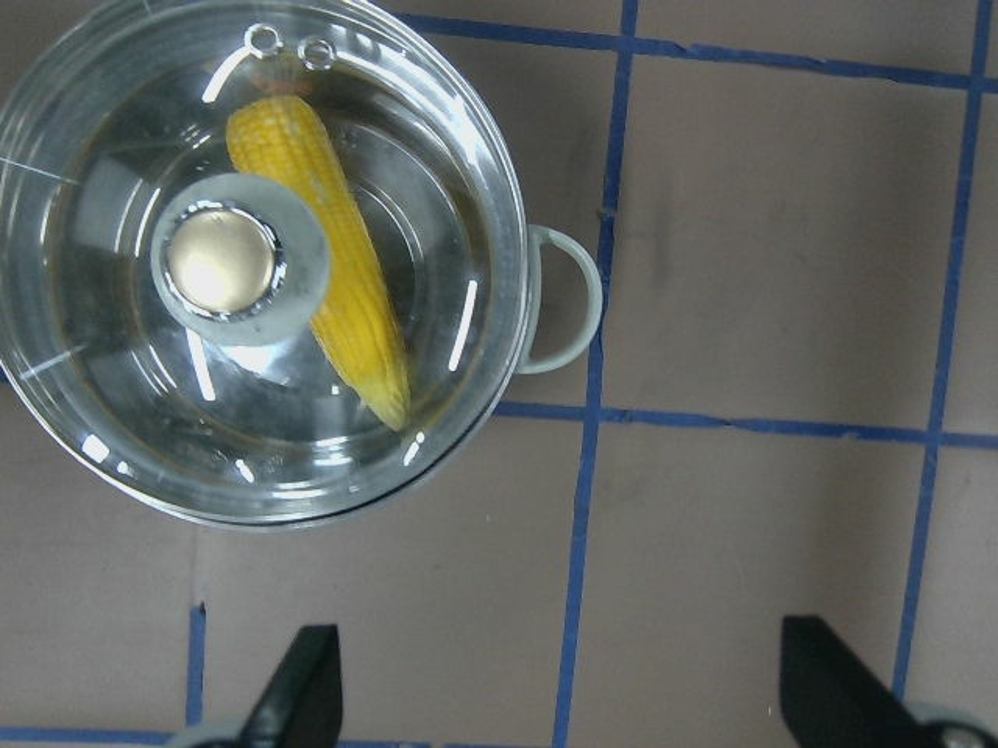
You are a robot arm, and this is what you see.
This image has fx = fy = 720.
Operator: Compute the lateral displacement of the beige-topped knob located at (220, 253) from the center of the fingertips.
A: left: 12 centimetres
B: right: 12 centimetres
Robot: A: left: 12 centimetres
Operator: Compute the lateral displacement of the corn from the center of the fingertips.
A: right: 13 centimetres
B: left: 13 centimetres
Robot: B: left: 13 centimetres
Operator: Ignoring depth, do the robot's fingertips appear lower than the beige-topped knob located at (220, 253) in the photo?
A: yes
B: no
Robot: A: yes
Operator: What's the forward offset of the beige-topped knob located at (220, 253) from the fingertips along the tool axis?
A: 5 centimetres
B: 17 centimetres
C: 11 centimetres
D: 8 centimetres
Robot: C: 11 centimetres
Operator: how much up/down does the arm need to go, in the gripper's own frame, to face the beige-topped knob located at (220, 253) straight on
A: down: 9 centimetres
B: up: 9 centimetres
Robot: B: up: 9 centimetres
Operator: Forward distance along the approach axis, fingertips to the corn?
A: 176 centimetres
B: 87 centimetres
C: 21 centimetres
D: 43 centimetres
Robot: C: 21 centimetres
